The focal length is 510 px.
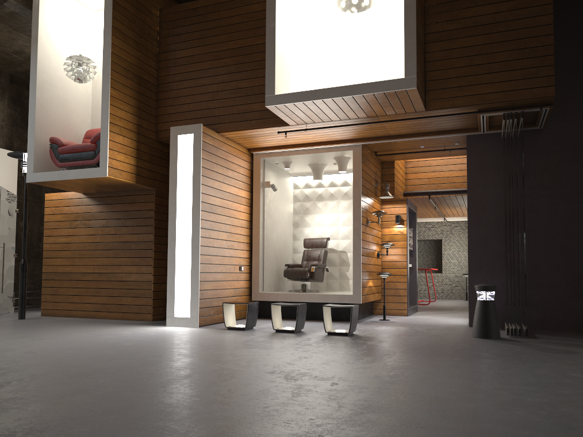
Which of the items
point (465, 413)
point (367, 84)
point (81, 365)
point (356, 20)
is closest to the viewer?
point (465, 413)

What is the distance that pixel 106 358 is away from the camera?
4725 mm

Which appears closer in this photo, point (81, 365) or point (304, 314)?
point (81, 365)

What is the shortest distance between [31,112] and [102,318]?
358 cm

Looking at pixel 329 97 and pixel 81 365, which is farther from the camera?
pixel 329 97

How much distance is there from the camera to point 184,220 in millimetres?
7764

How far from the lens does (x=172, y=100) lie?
866cm

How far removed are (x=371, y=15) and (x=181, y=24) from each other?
10.3 feet

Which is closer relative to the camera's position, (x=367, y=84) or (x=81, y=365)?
(x=81, y=365)

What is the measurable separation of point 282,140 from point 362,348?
4.32m

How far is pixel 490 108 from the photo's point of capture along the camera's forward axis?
6965 mm

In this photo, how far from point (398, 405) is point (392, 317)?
6.63 meters

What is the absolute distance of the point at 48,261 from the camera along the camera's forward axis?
30.5 feet

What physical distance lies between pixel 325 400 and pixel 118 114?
240 inches

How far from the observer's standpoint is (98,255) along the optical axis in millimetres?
8907

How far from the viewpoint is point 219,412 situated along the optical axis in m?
2.92

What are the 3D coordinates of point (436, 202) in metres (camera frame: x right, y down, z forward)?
(3.44, -0.37, 12.17)

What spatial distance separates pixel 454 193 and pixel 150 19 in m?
6.76

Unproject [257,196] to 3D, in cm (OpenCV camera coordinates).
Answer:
(-62, -39, 930)

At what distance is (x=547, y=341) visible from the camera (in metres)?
6.21

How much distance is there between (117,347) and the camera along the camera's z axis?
17.8 ft

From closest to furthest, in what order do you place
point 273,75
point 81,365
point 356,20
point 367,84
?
point 81,365 < point 367,84 < point 273,75 < point 356,20

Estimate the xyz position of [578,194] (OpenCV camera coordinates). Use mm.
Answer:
(4234, -346, 7560)
